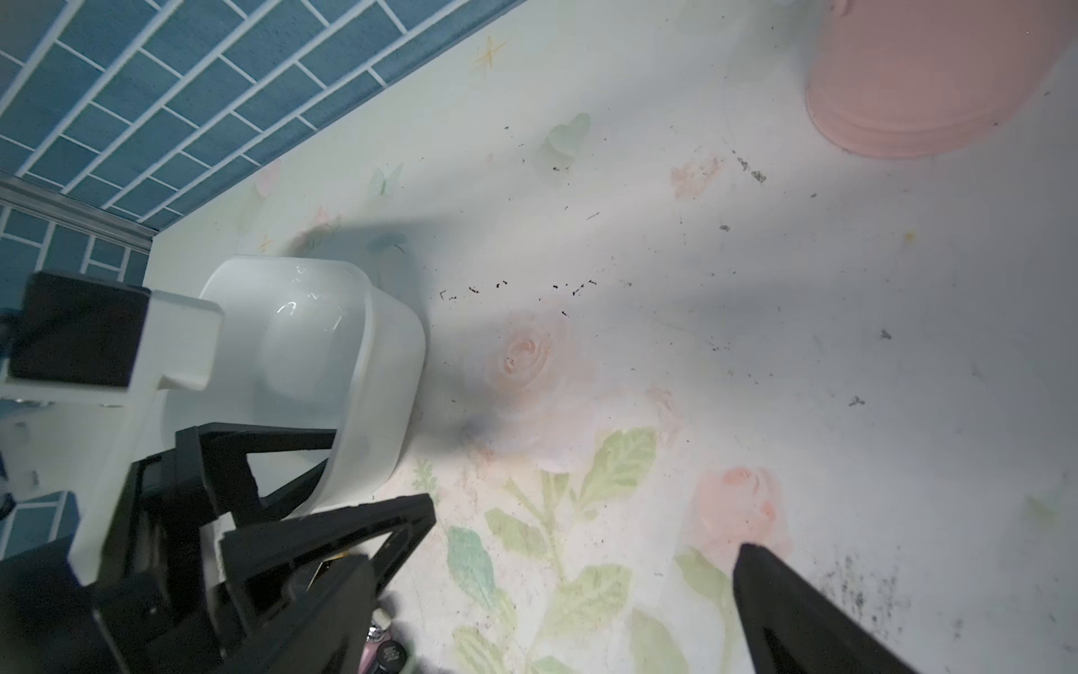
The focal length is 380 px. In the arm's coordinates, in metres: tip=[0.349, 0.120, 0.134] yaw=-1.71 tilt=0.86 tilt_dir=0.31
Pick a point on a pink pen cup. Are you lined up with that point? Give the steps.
Pink pen cup: at (910, 88)
Where the gripper would land if it went straight down: (650, 515)
Error right in the image ≈ 0.132 m
Error up in the image ≈ 0.176 m
Image right, in the arm's axes = (cos(yaw), sin(yaw)) = (cos(-1.71), sin(-1.71)) = (-0.139, -0.990)
Image up, in the arm's axes = (-sin(yaw), cos(yaw)) = (0.990, -0.139)
Move = error right × image right + error up × image up = 0.132 × (-0.139, -0.990) + 0.176 × (0.990, -0.139) = (0.156, -0.155) m
New position = tip + move = (0.349, 0.120) + (0.156, -0.155) = (0.505, -0.035) m
Length of the move = √(0.156² + (-0.155)²) = 0.220 m
Lined up (within 0.02 m)? 0.220 ≥ 0.02, so no
